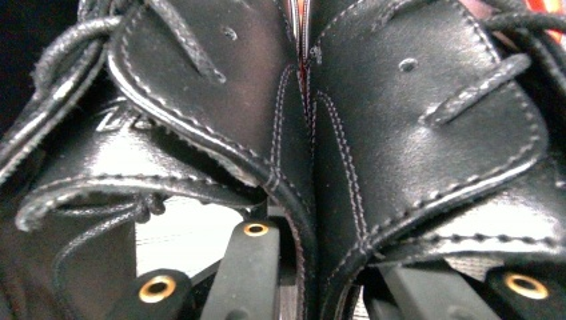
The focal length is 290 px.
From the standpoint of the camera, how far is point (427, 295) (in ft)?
0.173

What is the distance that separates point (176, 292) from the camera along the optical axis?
0.057 meters

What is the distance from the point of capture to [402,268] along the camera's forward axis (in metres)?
0.059

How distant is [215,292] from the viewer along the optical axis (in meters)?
0.055

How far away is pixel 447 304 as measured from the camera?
5.1cm

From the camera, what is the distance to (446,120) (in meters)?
0.065

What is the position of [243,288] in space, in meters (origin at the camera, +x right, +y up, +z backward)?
(-0.007, -0.025, -0.056)

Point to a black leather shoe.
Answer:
(374, 134)

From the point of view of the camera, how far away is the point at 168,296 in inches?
2.20

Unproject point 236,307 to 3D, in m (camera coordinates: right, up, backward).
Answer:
(-0.008, -0.026, -0.052)

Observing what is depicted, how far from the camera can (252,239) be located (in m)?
0.071
